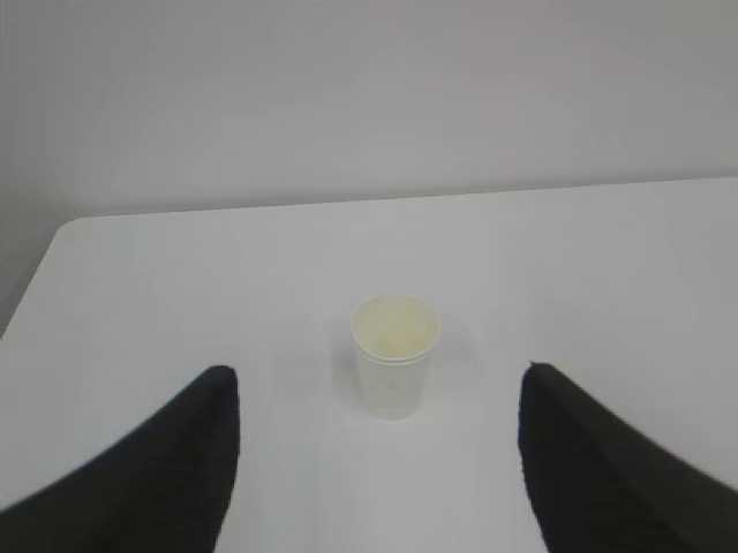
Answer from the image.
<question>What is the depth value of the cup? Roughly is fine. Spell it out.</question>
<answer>four hundred ninety millimetres</answer>
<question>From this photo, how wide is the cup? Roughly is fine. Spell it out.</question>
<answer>fifty-four millimetres</answer>
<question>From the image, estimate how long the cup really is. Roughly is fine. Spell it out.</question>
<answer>one hundred four millimetres</answer>
